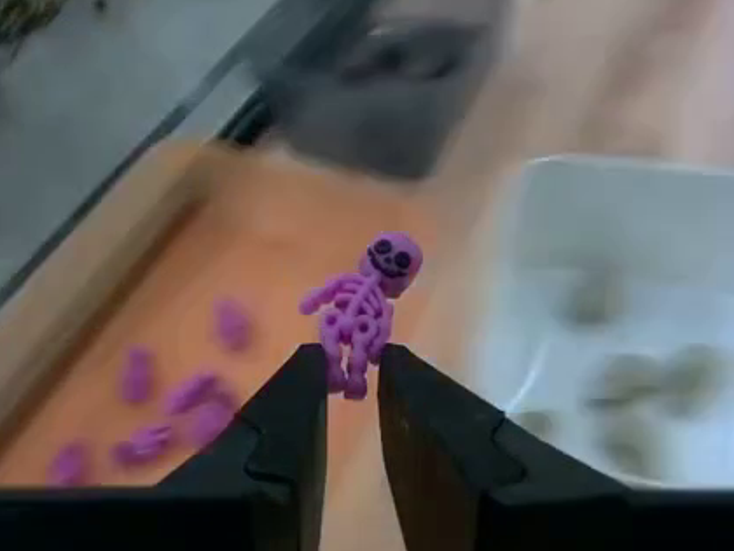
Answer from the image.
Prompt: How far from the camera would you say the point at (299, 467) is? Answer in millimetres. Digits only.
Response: 62

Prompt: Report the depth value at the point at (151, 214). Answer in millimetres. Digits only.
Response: 361

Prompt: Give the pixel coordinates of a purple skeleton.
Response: (362, 306)

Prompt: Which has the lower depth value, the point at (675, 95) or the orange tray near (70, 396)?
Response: orange tray near (70, 396)

